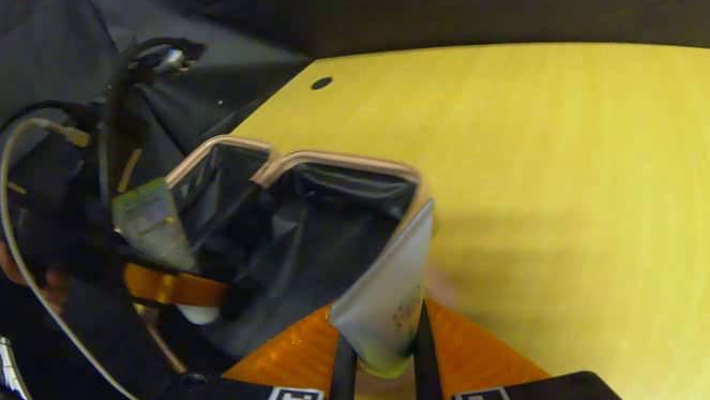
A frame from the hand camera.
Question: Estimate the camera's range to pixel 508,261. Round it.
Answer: 30 cm.

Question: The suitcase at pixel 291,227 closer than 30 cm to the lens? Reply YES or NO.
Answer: NO.

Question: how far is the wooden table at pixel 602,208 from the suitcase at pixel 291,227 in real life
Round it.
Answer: 36 cm.

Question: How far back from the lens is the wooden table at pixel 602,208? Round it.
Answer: 28 cm.

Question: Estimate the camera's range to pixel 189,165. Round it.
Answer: 55 cm.

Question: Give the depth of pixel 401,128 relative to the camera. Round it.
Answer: 50 cm.

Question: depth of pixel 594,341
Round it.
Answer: 21 cm.

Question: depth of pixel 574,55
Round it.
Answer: 44 cm.

